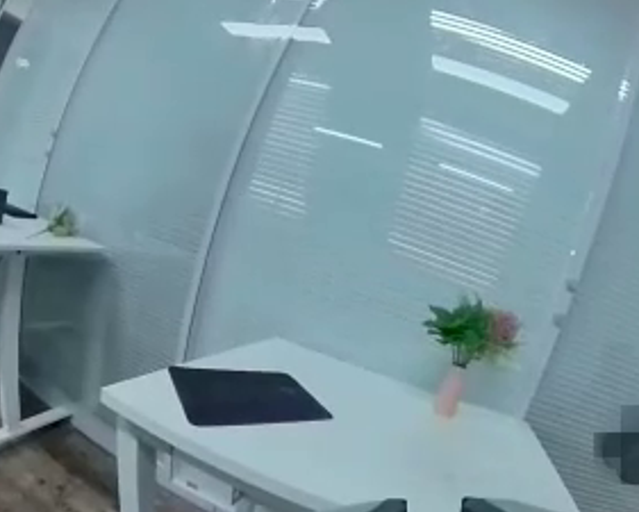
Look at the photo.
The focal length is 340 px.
**Which is closer: the point at (260, 237), the point at (169, 408)?**
the point at (169, 408)

**How far into the scene is the point at (296, 376), counting from the camera?**
0.81m

**Say the depth of the point at (264, 55).**
1.24m

**Less than 0.54m from the camera: is that where the point at (449, 212) is? (Y/N)**
N

**The point at (621, 228) is how far from the camera?**
0.77m

**From this vantage point, how far off is the point at (278, 306)?**
1.13m

**How much is the distance from the point at (449, 212) to the point at (260, 237)?**
0.60m

**What is the distance between the point at (169, 408) and the point at (621, 228), measured point to point?**
1.21m

